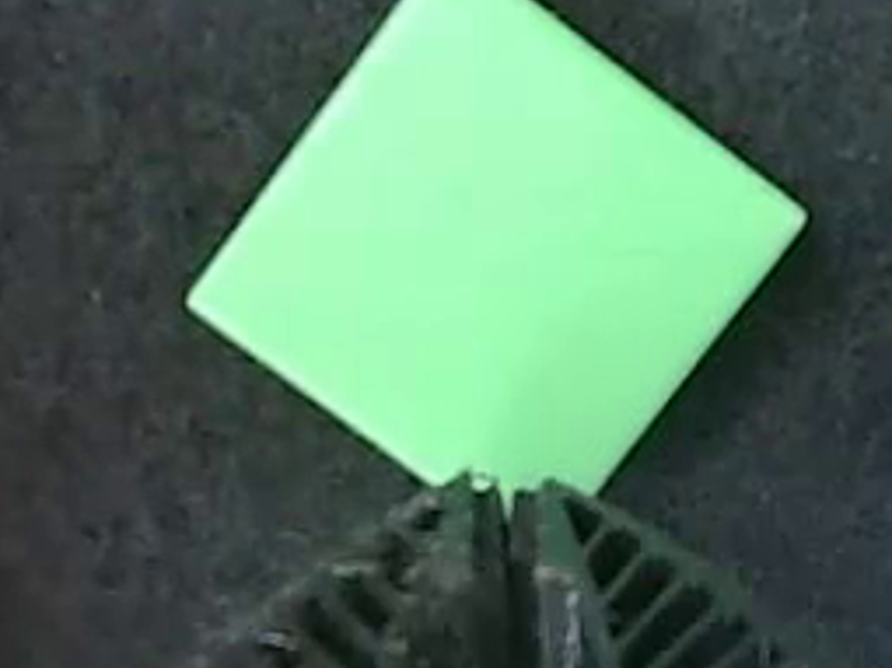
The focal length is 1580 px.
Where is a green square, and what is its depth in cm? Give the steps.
Location: (494, 253)
Edge pixels: (315, 120), (676, 385)
Size in the image = sqrt((676 - 315)**2 + (385 - 120)**2) = 448 px
Physical size ~ 3.5 cm
Distance = focal length * physical size / size in the image = 1580 * 3.5 / 448 = 12.3 cm
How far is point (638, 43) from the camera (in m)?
0.13
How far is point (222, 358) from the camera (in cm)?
13.5
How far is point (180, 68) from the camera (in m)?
0.13
